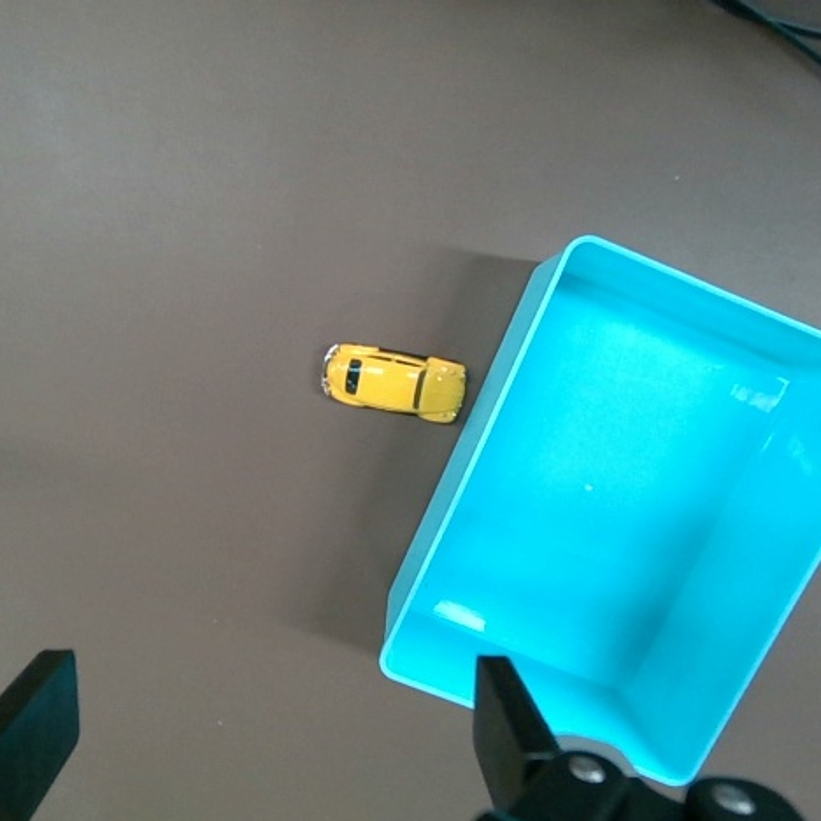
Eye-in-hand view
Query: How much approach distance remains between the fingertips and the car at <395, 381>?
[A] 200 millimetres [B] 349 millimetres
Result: [B] 349 millimetres
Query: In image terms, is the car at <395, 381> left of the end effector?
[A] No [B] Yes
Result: [A] No
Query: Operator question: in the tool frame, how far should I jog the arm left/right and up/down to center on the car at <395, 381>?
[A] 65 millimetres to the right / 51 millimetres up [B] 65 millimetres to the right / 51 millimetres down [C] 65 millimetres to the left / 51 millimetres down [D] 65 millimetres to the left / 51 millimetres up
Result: [A] 65 millimetres to the right / 51 millimetres up
